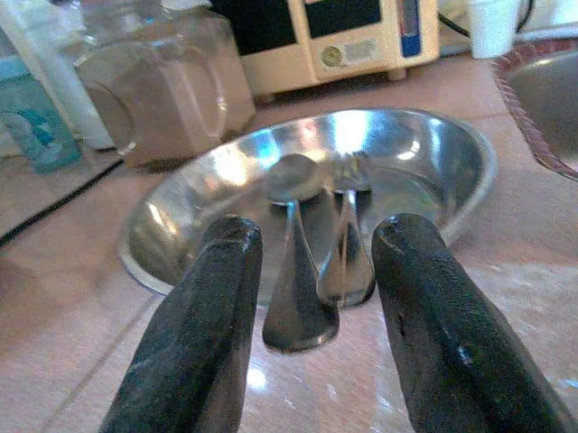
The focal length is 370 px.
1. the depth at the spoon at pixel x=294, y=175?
22.6 cm.
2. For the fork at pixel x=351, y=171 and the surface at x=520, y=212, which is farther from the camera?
The fork at pixel x=351, y=171.
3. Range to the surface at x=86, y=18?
27.8 cm.
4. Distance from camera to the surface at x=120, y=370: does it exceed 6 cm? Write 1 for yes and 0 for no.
1
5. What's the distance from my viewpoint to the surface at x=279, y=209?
21.8 cm.
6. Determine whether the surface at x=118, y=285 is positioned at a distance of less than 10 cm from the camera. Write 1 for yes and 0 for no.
0
